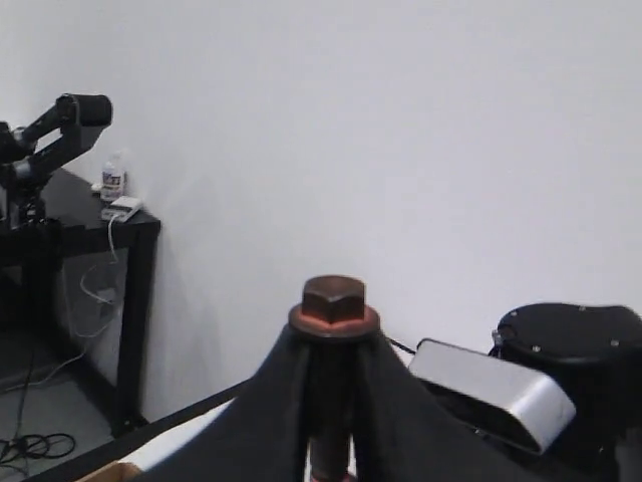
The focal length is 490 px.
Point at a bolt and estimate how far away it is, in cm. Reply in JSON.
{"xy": [333, 298], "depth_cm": 10.3}
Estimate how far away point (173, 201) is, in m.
1.368
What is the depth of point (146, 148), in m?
1.417
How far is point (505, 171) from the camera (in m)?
0.717
